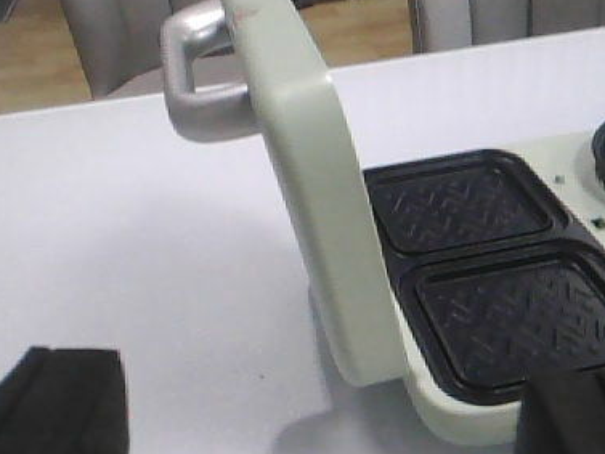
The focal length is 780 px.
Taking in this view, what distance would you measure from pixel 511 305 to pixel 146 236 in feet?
1.047

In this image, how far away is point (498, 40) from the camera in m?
1.390

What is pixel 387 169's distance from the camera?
58.9 centimetres

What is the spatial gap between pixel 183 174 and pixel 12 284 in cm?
18.7

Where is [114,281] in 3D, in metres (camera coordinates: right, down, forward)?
(-0.143, 0.042, 0.607)

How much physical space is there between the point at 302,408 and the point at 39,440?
40.1 cm

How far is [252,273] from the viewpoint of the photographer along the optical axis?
597mm

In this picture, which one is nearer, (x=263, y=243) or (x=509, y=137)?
(x=263, y=243)

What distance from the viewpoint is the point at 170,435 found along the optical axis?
474 millimetres

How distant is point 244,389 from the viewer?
498 millimetres

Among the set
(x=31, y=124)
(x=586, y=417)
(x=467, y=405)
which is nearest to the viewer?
(x=586, y=417)

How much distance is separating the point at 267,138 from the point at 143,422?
0.808 ft

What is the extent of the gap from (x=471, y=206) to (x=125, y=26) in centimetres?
124.3

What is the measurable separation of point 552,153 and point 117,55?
1.208 meters

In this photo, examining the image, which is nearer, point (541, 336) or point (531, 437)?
point (531, 437)

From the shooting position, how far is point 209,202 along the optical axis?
2.253ft

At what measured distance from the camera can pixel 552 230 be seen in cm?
50.5

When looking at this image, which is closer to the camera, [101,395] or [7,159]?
[101,395]

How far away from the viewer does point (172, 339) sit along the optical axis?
0.544 metres

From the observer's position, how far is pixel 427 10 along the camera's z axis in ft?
4.131

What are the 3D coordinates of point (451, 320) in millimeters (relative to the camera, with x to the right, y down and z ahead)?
(86, 54, 453)

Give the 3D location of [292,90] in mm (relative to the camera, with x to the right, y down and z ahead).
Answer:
(-4, -52, 298)

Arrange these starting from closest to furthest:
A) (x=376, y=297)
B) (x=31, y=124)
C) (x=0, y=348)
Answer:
(x=376, y=297), (x=0, y=348), (x=31, y=124)
